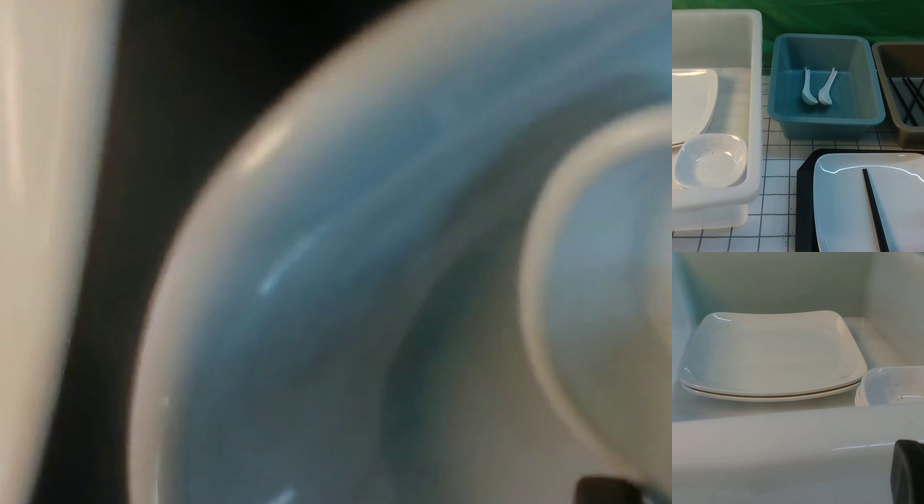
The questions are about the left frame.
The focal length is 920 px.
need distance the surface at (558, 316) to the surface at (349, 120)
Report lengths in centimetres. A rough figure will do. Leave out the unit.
4
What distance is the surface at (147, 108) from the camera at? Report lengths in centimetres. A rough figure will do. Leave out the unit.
9
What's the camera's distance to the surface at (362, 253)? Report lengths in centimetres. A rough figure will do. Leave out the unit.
10
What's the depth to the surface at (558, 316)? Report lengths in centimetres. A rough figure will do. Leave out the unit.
11
